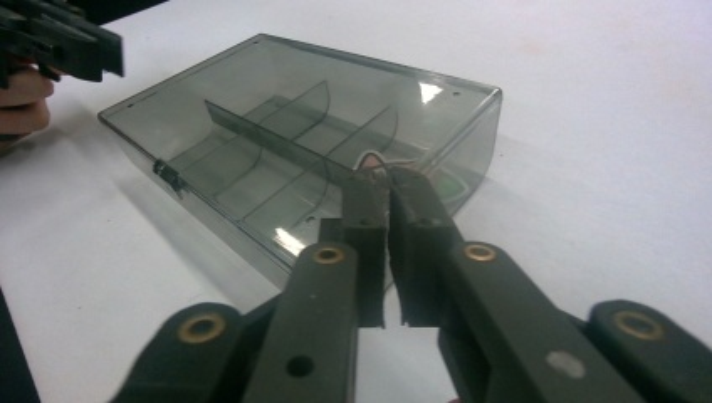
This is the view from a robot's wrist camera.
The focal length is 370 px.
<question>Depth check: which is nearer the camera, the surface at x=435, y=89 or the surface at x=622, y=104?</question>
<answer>surface at x=435, y=89</answer>
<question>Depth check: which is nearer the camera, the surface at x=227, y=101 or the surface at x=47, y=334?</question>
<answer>surface at x=47, y=334</answer>
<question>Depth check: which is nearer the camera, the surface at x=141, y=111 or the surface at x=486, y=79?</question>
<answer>surface at x=141, y=111</answer>
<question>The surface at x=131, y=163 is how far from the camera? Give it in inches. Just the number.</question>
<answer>10.0</answer>
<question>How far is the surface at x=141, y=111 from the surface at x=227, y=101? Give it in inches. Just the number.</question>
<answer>2.3</answer>
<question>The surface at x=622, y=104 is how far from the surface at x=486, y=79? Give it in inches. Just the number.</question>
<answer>3.4</answer>
